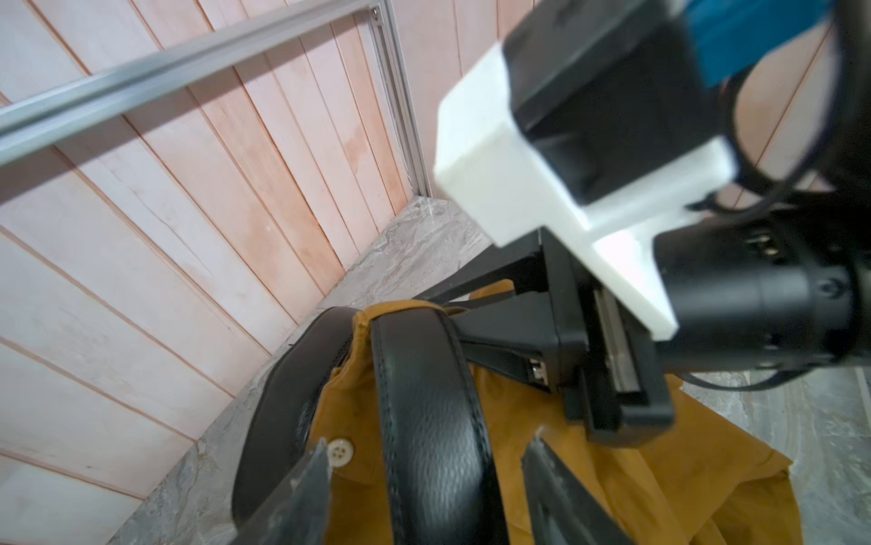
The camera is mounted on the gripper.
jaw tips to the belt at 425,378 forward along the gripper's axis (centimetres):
1.8
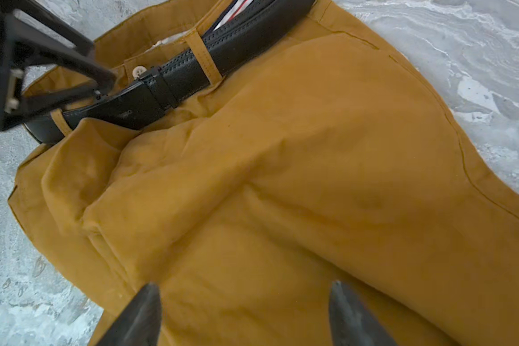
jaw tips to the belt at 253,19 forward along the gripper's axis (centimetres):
21.7
